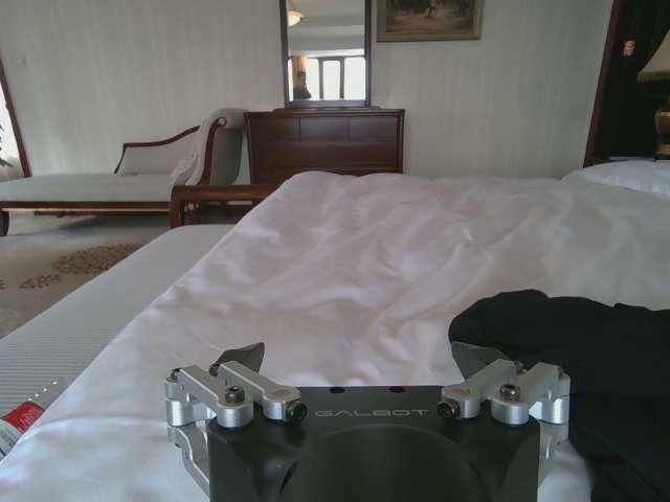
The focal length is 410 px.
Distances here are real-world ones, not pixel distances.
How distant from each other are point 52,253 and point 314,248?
2.652 m

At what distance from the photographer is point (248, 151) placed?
119.46 inches

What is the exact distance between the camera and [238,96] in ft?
10.996

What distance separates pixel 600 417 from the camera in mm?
287

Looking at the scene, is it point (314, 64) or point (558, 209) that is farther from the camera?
point (314, 64)

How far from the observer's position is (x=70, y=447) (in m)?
0.271

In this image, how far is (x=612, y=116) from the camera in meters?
3.112

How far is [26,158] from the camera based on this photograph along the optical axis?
11.754ft

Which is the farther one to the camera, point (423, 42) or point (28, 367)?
point (423, 42)

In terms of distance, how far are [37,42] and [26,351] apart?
3641 millimetres

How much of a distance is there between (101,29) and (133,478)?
3.946 metres

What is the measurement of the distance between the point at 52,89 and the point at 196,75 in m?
1.224

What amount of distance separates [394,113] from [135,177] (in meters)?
2.079

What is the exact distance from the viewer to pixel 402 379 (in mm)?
387

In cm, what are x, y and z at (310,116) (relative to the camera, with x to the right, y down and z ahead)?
(-18.4, -100.2, 293.9)

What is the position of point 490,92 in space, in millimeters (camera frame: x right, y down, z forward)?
(1225, -1308, 3257)

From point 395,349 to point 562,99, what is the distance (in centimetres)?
357.0

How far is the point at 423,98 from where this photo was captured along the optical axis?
3.295 m

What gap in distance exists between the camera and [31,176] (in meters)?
3.637

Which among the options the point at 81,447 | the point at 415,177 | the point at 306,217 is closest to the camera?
the point at 81,447

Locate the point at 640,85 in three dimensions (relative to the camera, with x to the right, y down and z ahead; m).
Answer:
(2.236, -1.265, 3.007)

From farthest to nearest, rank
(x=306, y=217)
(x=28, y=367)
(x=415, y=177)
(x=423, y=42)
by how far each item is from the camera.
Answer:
(x=423, y=42), (x=415, y=177), (x=306, y=217), (x=28, y=367)
